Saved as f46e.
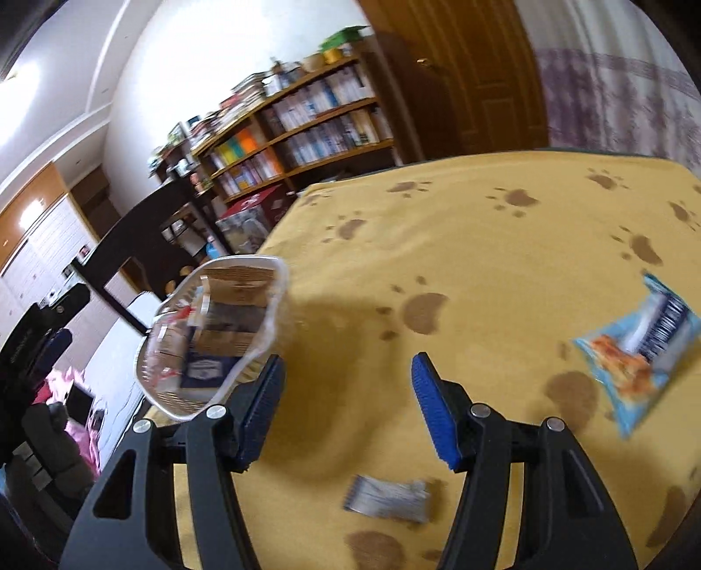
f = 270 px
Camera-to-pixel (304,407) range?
19.5 cm
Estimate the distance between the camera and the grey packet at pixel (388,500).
11.6 cm
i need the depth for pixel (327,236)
35.4 cm
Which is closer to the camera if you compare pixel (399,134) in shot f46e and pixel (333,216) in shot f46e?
pixel (333,216) in shot f46e
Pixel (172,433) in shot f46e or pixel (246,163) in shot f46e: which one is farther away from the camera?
pixel (246,163) in shot f46e
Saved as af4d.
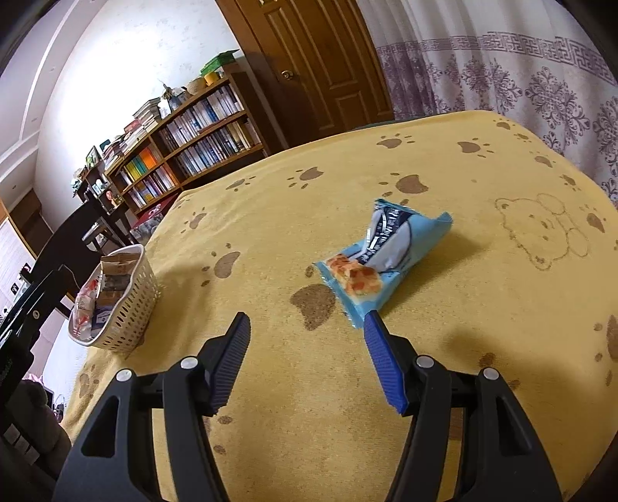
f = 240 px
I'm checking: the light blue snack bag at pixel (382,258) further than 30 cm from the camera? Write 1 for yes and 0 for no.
0
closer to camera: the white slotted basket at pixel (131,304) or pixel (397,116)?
the white slotted basket at pixel (131,304)
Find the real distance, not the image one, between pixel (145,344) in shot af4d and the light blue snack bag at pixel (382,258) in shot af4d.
28.6 cm
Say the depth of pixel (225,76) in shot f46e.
138.3 cm
